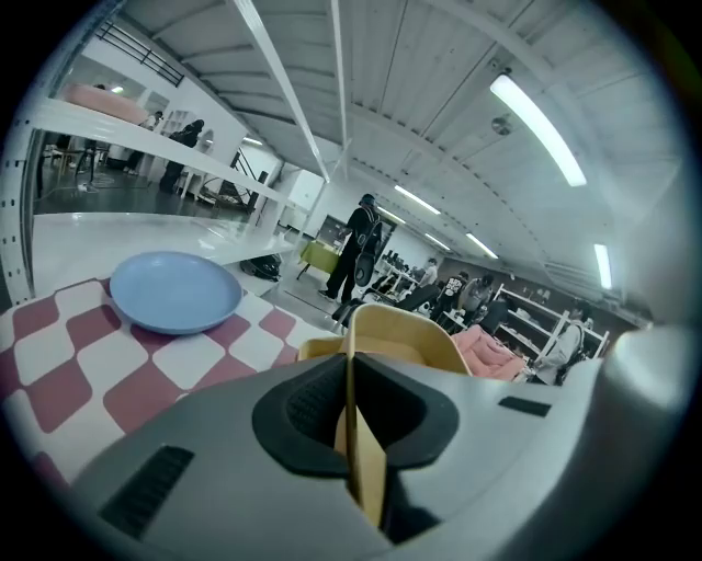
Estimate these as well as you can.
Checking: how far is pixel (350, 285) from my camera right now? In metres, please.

2.420 metres

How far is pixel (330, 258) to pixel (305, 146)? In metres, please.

1.633 metres

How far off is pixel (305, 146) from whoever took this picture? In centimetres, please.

93.6 centimetres

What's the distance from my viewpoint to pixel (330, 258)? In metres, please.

2.444 metres

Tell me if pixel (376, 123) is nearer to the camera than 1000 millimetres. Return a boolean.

False

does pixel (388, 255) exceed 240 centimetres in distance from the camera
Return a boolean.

True

